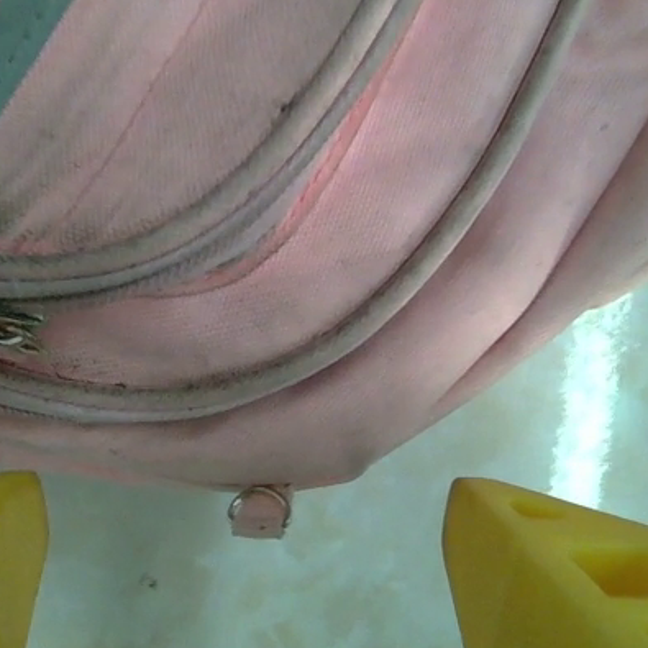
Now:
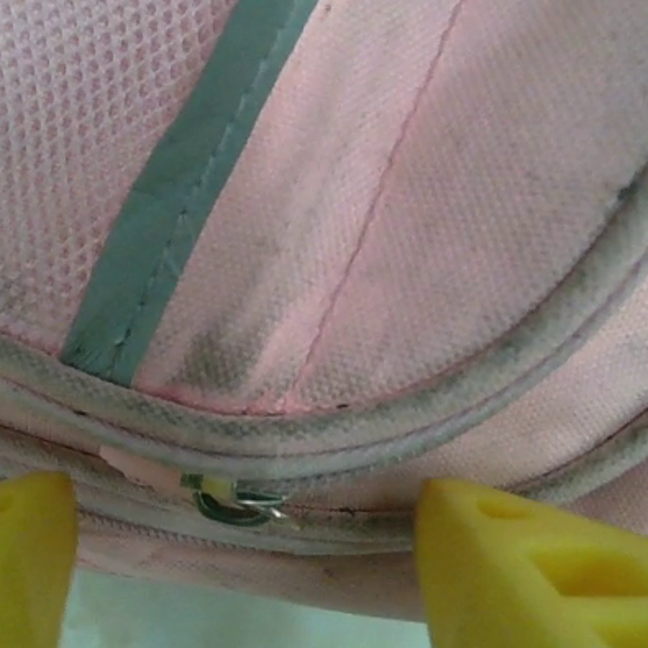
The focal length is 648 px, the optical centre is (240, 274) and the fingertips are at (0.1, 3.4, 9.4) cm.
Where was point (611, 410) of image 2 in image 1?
[325, 311]
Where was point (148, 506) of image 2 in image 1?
out of view
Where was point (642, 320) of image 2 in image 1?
[350, 241]
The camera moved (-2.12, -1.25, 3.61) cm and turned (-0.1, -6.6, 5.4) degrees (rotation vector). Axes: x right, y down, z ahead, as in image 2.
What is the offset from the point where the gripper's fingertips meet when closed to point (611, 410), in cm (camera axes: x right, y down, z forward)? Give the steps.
Match in image 1: (325, 311)
Lens distortion: small
With the camera's turn undone = (325, 311) rotated by (0.1, 6.6, -5.4) degrees = (405, 299)
Disparity in x = 405 - 611 = -206 px
Pixels from centre = 405 - 240 = 165 px
Depth = (focal length × move right - pixels from centre × move ahead) / disparity = (648 × (-2.12) - 165 × 3.61) / (-206) = (-1373.76 - 595.65) / (-206) = -1969.41 / (-206) = 9.6 cm
Right of the camera = (x - centre x) × depth / focal length = (611 - 240) × 9.6 / 648 = 5.5 cm
Down from the camera = (y - centre y) × depth / focal length = (410 - 274) × 9.6 / 648 = 2.0 cm
From the fingertips = (right, down, depth) - fingertips = (5.5, 2.0, 9.6) - (0.1, 3.4, 9.4) = (5.4, -1.4, 0.2) cm
Between the fingers? no
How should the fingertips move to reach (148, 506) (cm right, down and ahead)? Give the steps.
Match in image 1: out of view, so can't triangulate
Depth ≈ 9.8 cm
Right of the camera = (x - centre x) × depth / focal length = (148 - 240) × 9.8 / 648 = -1.4 cm
Down from the camera = (y - centre y) × depth / focal length = (506 - 274) × 9.8 / 648 = 3.5 cm
From the fingertips = (right, down, depth) - fingertips = (-1.4, 3.5, 9.8) - (0.1, 3.4, 9.4) = (-1.5, 0.1, 0.4) cm
Between the fingers? yes
